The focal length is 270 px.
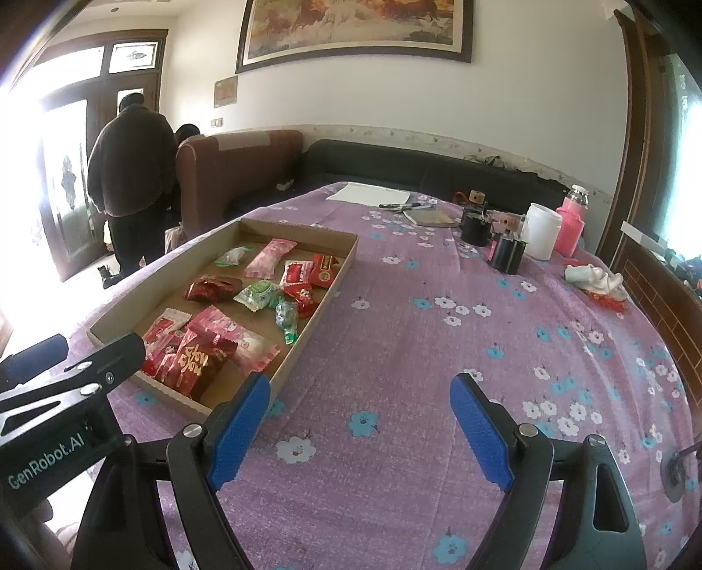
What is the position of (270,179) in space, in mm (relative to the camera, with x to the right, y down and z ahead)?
(-561, -781, 1538)

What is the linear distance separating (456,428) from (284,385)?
14.0 cm

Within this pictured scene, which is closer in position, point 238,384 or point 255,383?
point 255,383

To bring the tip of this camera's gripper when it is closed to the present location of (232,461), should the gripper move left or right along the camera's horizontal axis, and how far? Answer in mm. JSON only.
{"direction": "left", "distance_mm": 40}

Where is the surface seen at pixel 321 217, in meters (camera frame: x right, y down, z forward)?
(-0.073, -0.165, 0.514)

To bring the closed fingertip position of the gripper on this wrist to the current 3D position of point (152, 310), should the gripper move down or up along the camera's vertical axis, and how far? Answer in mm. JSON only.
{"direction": "up", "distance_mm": 26}

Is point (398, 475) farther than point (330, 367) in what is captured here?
No

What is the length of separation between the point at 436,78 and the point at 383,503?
198.9 cm

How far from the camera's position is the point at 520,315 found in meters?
0.311

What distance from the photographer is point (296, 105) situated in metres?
1.642

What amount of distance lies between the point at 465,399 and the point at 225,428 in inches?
3.35

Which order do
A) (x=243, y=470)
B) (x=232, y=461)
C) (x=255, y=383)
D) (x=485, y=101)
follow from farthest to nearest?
(x=485, y=101), (x=243, y=470), (x=255, y=383), (x=232, y=461)

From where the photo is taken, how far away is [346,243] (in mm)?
373

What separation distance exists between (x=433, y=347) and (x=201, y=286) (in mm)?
250

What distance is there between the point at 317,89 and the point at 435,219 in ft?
5.745

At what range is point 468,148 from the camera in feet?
4.708

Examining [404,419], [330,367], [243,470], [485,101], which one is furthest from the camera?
[485,101]

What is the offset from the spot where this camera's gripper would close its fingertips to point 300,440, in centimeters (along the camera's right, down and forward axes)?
(-4.0, 5.9, 3.6)

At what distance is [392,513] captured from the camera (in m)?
0.126

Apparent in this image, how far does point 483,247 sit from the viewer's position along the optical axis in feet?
1.585

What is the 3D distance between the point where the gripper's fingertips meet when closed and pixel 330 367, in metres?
0.100

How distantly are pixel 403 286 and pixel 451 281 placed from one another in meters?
0.075

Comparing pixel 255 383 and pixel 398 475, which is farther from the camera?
pixel 398 475

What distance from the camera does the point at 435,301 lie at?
0.319 m

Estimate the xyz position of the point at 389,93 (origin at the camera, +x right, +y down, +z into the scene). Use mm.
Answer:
(212, -1398, 1411)

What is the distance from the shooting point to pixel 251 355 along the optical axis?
201mm

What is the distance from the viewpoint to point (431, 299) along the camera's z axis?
1.058 feet
